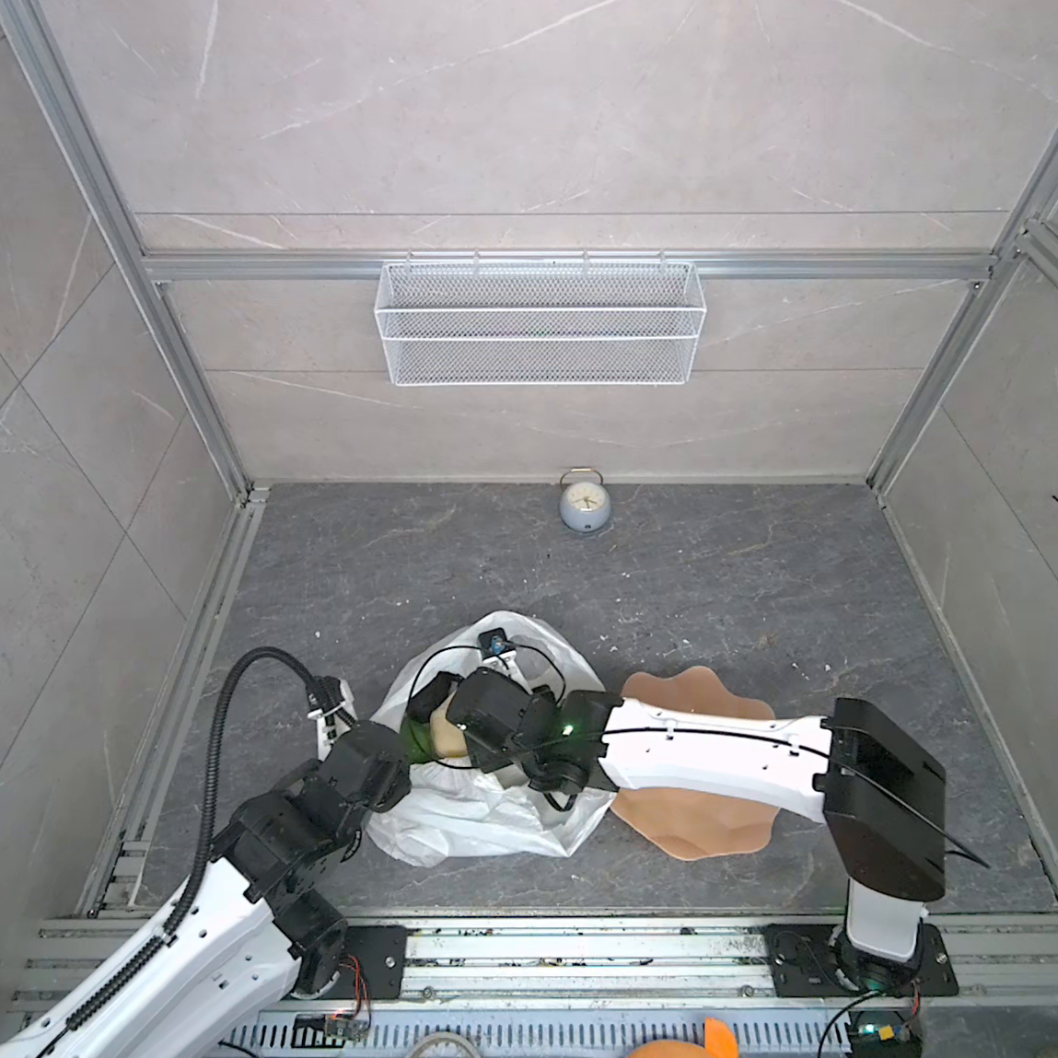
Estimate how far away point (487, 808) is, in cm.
71.2
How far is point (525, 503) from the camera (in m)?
1.203
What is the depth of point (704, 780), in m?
0.527
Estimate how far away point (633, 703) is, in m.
0.580
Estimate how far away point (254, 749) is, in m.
0.913
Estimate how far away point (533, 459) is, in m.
1.229
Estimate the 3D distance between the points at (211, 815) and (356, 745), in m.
0.121
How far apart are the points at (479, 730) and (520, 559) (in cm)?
51.6
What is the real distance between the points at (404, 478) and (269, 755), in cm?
55.0
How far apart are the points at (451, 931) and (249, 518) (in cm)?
77.2
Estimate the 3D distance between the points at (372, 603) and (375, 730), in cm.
46.2
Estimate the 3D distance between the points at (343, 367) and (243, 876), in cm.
77.6
